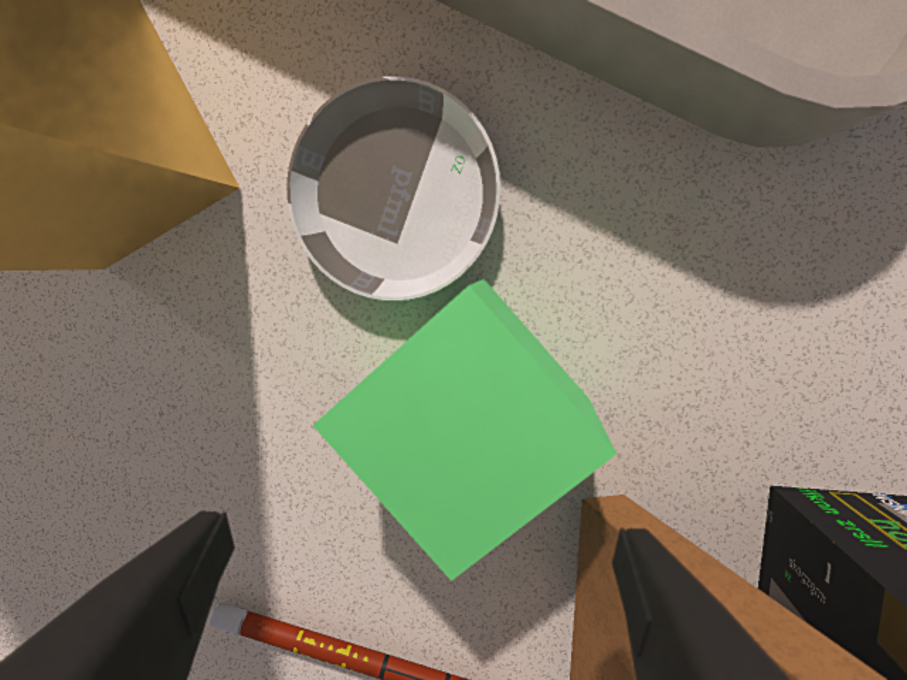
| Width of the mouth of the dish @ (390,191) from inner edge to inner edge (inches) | 2.6 inches |
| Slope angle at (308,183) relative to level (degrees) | 60 degrees |
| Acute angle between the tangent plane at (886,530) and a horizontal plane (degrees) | 90 degrees |
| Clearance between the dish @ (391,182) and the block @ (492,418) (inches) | 0.2 inches |
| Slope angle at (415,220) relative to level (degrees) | 0 degrees |
